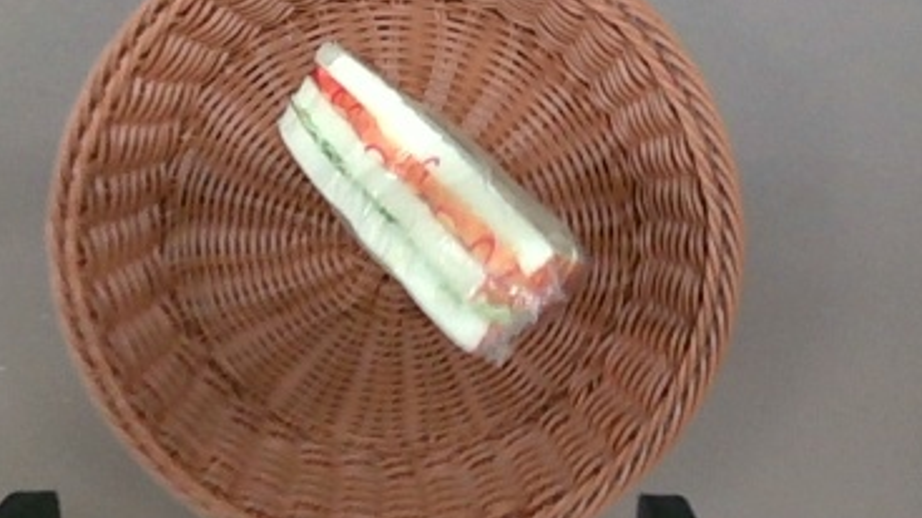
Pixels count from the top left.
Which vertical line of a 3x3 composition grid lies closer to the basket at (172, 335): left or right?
left
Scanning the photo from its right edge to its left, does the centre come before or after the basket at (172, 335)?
before
